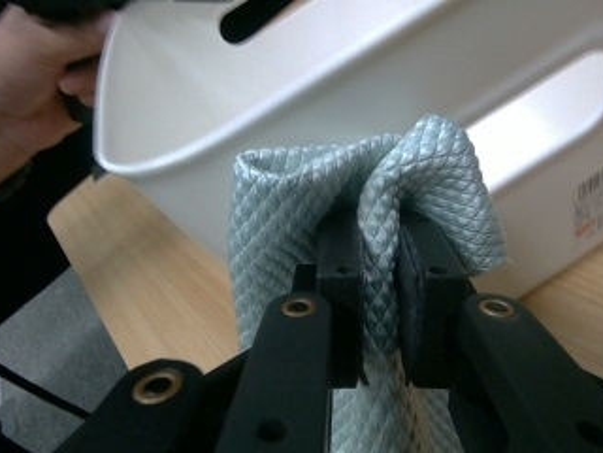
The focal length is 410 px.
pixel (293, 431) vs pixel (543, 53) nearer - pixel (293, 431)
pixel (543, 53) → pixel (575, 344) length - 11.8 cm
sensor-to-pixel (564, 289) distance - 17.6 cm
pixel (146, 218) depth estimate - 40.3 cm
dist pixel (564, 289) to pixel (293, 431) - 17.5 cm
